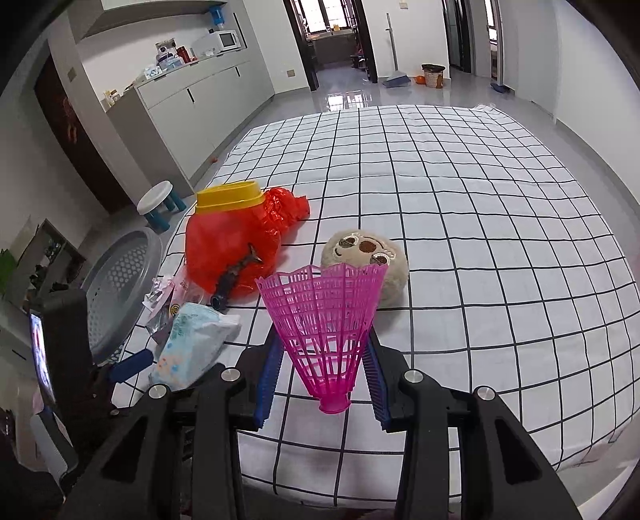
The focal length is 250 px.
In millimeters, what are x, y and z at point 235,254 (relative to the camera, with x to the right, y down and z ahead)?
(-83, -18, 229)

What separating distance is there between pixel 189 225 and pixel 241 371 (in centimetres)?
20.1

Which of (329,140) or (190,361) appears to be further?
(329,140)

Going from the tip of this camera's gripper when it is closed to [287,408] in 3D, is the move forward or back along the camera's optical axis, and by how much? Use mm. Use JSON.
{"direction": "forward", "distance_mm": 40}

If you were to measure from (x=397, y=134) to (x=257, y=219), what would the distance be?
1.073 ft

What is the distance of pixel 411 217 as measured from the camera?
0.838 ft

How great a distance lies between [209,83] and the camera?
1.309 metres

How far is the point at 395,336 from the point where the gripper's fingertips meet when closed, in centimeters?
8.2

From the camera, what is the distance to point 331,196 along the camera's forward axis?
30.4 cm

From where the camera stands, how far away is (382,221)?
26.0 centimetres

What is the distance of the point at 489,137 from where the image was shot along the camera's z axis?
0.339 m

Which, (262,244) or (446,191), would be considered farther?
(446,191)

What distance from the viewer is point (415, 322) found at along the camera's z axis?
7.41 inches

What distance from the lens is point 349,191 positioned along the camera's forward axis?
0.988 ft

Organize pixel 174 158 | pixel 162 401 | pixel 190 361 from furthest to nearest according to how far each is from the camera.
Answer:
pixel 174 158 → pixel 190 361 → pixel 162 401

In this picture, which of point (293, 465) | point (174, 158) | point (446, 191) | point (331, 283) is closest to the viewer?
point (331, 283)

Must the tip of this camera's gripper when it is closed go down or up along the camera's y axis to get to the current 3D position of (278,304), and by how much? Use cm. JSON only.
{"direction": "up", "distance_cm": 2.4}

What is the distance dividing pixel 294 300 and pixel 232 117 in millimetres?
2236

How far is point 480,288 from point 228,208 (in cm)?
23.7

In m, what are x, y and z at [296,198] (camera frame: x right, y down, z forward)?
(-0.029, -0.085, 0.270)

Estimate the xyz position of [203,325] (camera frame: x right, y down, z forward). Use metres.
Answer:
(-0.105, 0.046, 0.198)

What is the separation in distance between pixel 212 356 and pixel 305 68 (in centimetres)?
323.6

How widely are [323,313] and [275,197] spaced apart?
0.620ft

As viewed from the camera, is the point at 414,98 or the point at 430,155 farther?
the point at 414,98

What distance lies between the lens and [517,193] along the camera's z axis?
244 mm

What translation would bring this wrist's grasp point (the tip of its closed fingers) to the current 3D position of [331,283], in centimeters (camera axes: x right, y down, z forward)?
(0.3, -3.3, -3.3)

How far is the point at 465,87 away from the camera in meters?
1.927
